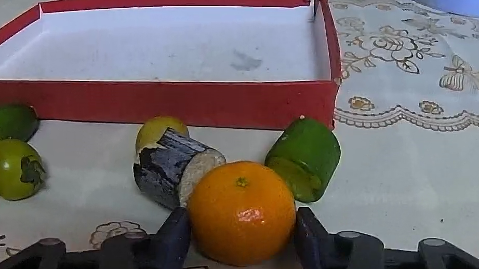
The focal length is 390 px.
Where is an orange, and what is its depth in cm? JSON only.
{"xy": [243, 212], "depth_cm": 12.2}
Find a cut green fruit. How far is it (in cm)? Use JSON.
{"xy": [305, 158], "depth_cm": 16.7}
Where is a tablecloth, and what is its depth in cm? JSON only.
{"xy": [453, 142], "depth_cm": 21.6}
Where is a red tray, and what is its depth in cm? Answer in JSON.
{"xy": [142, 101], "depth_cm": 22.5}
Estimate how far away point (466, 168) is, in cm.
19.5
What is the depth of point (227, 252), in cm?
12.8
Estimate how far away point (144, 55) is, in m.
0.323
